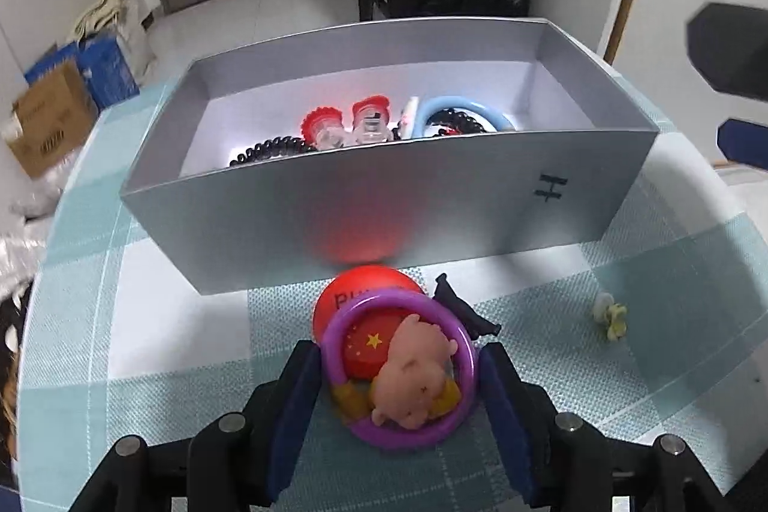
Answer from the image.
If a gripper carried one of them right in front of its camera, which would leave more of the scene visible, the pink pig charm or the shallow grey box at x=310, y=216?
the pink pig charm
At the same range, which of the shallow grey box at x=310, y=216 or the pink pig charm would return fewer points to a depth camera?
the pink pig charm
